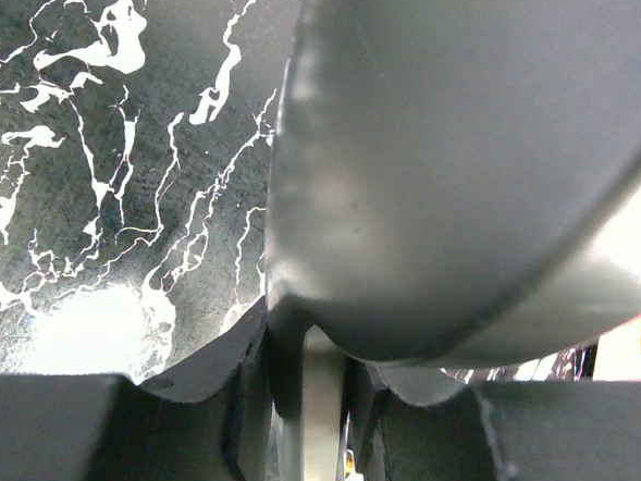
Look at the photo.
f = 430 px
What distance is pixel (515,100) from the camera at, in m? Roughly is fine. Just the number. 0.05
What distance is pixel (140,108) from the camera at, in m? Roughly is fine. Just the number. 0.22
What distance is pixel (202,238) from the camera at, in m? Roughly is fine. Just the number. 0.25
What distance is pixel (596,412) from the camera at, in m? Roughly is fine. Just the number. 0.04
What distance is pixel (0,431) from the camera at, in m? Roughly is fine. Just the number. 0.03
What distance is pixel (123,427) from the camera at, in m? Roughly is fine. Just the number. 0.04
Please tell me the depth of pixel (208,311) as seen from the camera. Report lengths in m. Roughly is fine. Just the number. 0.25
